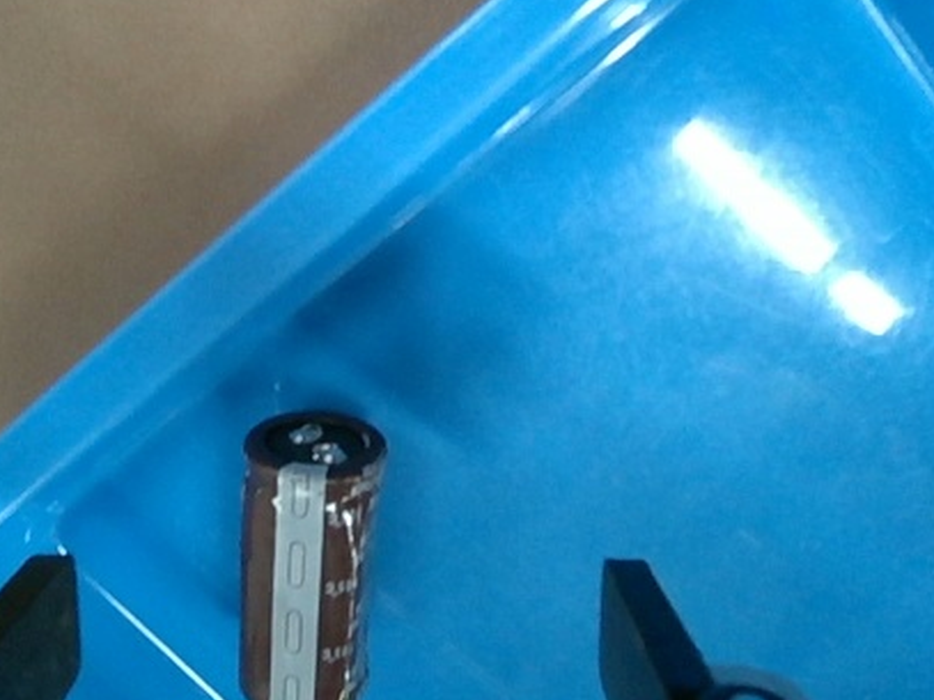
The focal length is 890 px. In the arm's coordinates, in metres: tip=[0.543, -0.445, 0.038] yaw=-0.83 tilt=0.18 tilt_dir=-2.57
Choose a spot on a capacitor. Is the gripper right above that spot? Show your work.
Capacitor: pixel (313, 568)
Where the gripper would land: (345, 567)
Gap right in the picture ≈ -0.006 m
Gap up in the picture ≈ 0.000 m
Picture right, in the arm's axes = (cos(yaw), sin(yaw)) = (cos(-0.83), sin(-0.83)) = (0.675, -0.738)
Picture up, in the arm's axes = (-sin(yaw), cos(yaw)) = (0.738, 0.675)
Move = gap right × picture right + gap up × picture up = -0.006 × (0.675, -0.738) + 0.000 × (0.738, 0.675) = (-0.004, 0.004) m
Target = tip + move = (0.543, -0.445) + (-0.004, 0.004) = (0.539, -0.441) m
Distance to move = √((-0.004)² + 0.004²) = 0.006 m
Lined up (within 0.02 m)? 0.006 < 0.02, so yes
